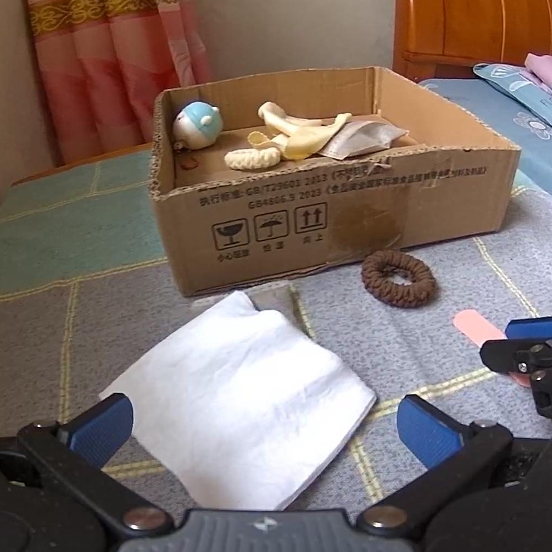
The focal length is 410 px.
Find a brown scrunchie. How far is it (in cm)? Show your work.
Position in the image: (386, 262)
Endpoints: (363, 262), (433, 297)
Span in the image = √((433 − 363)² + (297 − 262)²) = 78 px
Physical span ≈ 5.0 cm
Distance = focal length × physical span / span in the image = 410 × 5.0 / 78 = 26.3 cm
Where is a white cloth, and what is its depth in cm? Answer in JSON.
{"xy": [243, 406], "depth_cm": 18.9}
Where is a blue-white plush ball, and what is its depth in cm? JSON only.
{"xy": [198, 126], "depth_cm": 36.2}
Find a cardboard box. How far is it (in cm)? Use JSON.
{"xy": [231, 228], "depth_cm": 23.3}
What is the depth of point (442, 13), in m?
0.874
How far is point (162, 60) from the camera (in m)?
0.658
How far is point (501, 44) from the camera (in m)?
0.949
